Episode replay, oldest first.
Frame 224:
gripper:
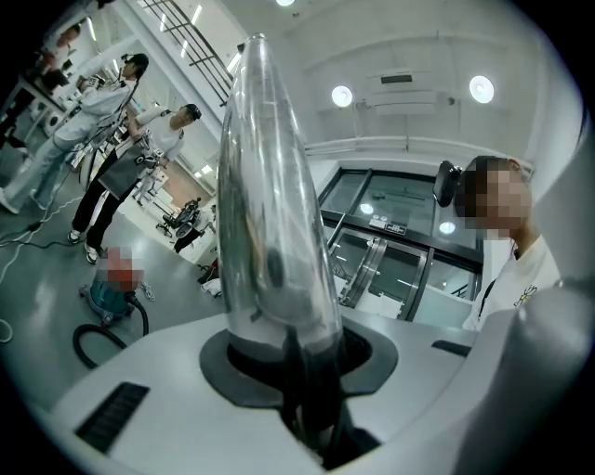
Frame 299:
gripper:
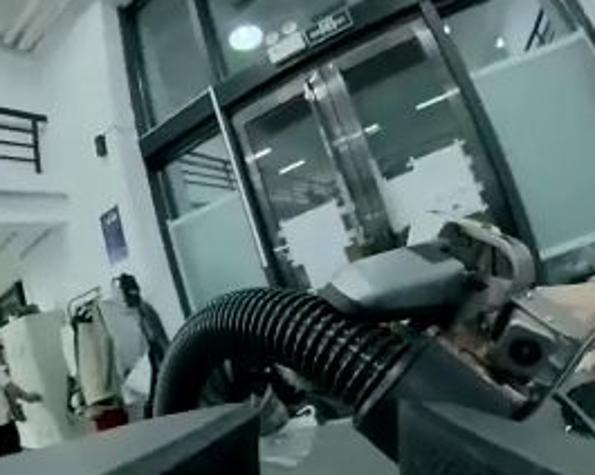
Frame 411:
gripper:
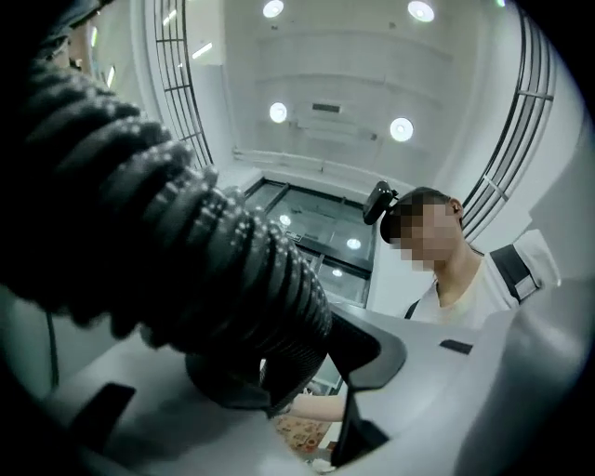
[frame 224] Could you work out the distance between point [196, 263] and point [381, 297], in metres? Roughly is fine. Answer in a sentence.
I get 4.2 m.
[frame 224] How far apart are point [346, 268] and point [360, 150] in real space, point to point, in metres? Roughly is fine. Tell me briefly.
roughly 3.3 m
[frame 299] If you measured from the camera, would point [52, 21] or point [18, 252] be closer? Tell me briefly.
Looks like point [52, 21].
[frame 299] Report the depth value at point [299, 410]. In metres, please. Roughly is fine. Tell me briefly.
2.5 m from the camera.
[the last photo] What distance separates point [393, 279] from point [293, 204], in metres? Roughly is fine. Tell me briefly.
~2.9 m
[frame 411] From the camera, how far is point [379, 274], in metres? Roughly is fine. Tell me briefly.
About 2.0 m from the camera.
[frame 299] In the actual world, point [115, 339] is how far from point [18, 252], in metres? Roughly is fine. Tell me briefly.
approx 2.6 m
